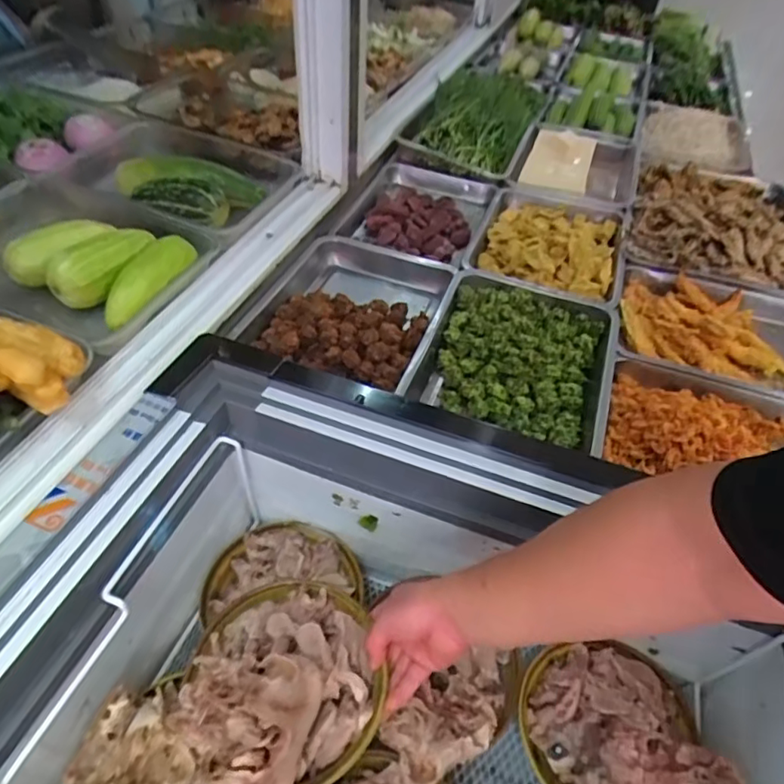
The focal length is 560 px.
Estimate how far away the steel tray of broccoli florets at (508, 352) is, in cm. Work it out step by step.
Endpoints: (431, 338), (609, 394)
Real size ≈ 27.1 cm
Apparent size = √((609 − 431)² + (394 − 338)²) = 187 px
Depth = focal length × real size ÷ apparent size = 560 × 27.1 ÷ 187 = 81.2 cm
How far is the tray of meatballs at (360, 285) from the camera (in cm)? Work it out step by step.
Endpoints: (251, 307), (451, 282)
Real size ≈ 31.0 cm
Apparent size = √((451 − 251)² + (307 − 282)²) = 202 px
Depth = focal length × real size ÷ apparent size = 560 × 31.0 ÷ 202 = 85.9 cm
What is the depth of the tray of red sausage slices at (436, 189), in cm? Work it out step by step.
Endpoints: (333, 231), (497, 188)
Real size ≈ 32.2 cm
Apparent size = √((497 − 333)² + (231 − 188)²) = 170 px
Depth = focal length × real size ÷ apparent size = 560 × 32.2 ÷ 170 = 106.1 cm
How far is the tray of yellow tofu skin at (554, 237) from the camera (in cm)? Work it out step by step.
Endpoints: (480, 228), (621, 266)
Real size ≈ 26.5 cm
Apparent size = √((621 − 480)² + (266 − 228)²) = 146 px
Depth = focal length × real size ÷ apparent size = 560 × 26.5 ÷ 146 = 101.6 cm
